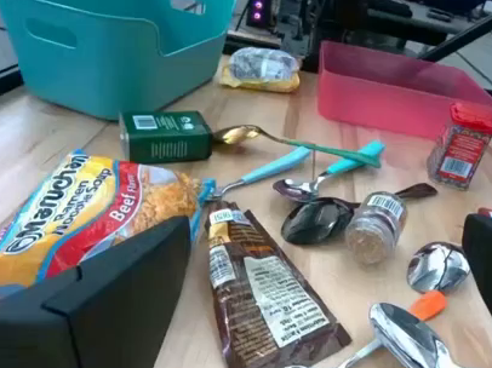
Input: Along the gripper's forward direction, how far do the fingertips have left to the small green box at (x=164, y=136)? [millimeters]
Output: 258 mm or so.
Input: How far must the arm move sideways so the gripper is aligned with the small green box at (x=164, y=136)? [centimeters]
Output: Best guess: 13.2 cm to the left.
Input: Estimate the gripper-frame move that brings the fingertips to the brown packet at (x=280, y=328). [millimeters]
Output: The gripper should go 18 mm to the left, 127 mm down and 99 mm forward.
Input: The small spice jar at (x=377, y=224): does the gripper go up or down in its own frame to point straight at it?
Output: Shift down.
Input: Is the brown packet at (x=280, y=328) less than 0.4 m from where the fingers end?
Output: Yes.
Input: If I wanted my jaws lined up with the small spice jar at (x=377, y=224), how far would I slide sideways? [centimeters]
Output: It's 5.5 cm to the right.
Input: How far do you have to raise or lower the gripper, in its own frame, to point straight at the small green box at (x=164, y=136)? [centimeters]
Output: Move the gripper 4.7 cm down.
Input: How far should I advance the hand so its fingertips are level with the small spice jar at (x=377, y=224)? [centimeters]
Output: The small spice jar at (x=377, y=224): 17.4 cm.
